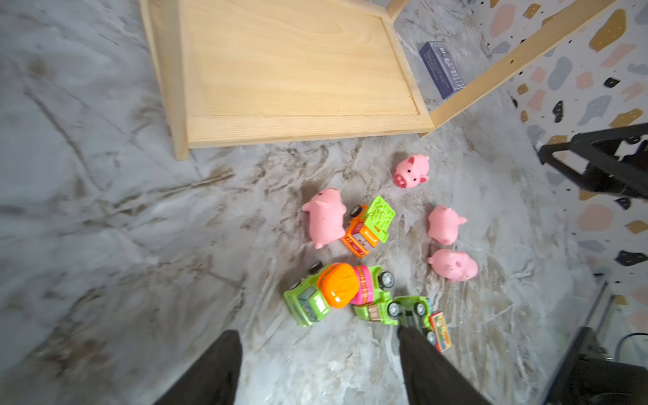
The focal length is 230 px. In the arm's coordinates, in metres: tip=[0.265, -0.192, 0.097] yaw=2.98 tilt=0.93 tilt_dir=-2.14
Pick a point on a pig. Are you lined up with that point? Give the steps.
Pig: at (327, 210)
Spot straight below the gripper: (264, 323)
Offset right in the picture ≈ 0.036 m
Offset up in the picture ≈ 0.078 m
Picture right, in the arm's axes = (cos(yaw), sin(yaw)) = (cos(2.98), sin(2.98)) = (-0.987, 0.161)
Picture up, in the arm's axes = (-sin(yaw), cos(yaw)) = (-0.161, -0.987)
Move = offset right × picture right + offset up × picture up = 0.036 × (-0.987, 0.161) + 0.078 × (-0.161, -0.987) = (-0.048, -0.071) m
Goal = tip + move = (0.265, -0.192) + (-0.048, -0.071) = (0.217, -0.263) m
Distance to move = √((-0.048)² + (-0.071)²) = 0.086 m
Lined up (within 0.02 m)? 0.086 ≥ 0.02, so no
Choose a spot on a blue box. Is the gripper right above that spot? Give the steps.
Blue box: at (435, 54)
Spot straight below the gripper: (264, 323)
Offset right in the picture ≈ 0.239 m
Offset up in the picture ≈ 0.365 m
Picture right, in the arm's axes = (cos(yaw), sin(yaw)) = (cos(2.98), sin(2.98)) = (-0.987, 0.161)
Picture up, in the arm's axes = (-sin(yaw), cos(yaw)) = (-0.161, -0.987)
Move = offset right × picture right + offset up × picture up = 0.239 × (-0.987, 0.161) + 0.365 × (-0.161, -0.987) = (-0.295, -0.322) m
Goal = tip + move = (0.265, -0.192) + (-0.295, -0.322) = (-0.030, -0.514) m
Distance to move = √((-0.295)² + (-0.322)²) = 0.437 m
Lined up (within 0.02 m)? 0.437 ≥ 0.02, so no
